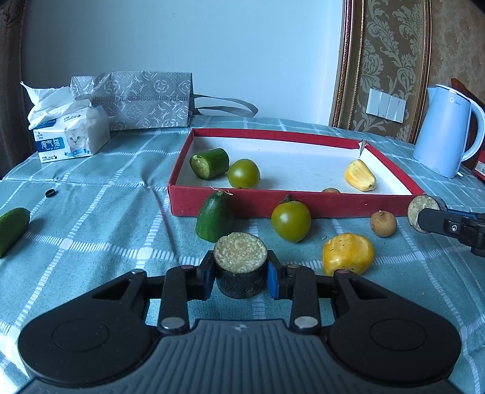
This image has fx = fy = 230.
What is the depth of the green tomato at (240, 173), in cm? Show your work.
True size ≈ 3.5 cm
Edge pixels: (227, 173), (259, 173)
Size in the image = 259 - 227 = 32 px
Depth = focal length × true size / size in the image = 230 × 3.5 / 32 = 25.2 cm
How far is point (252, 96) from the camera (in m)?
0.69
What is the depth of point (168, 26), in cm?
54.3
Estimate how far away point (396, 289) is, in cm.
15.1
